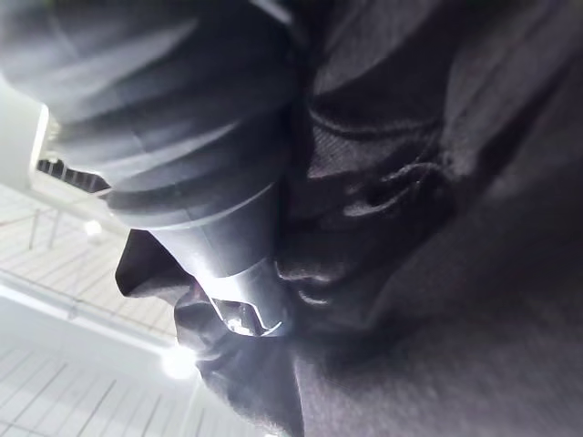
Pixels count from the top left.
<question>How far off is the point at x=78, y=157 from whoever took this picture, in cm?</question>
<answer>4.9 centimeters</answer>
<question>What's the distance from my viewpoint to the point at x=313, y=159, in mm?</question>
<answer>62 millimeters</answer>
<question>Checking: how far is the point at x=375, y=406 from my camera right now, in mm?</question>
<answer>64 millimeters</answer>
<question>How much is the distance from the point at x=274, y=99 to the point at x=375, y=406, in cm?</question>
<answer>7.1 centimeters</answer>
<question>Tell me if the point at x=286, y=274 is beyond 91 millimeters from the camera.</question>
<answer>No</answer>
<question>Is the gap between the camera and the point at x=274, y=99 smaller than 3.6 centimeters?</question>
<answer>No</answer>
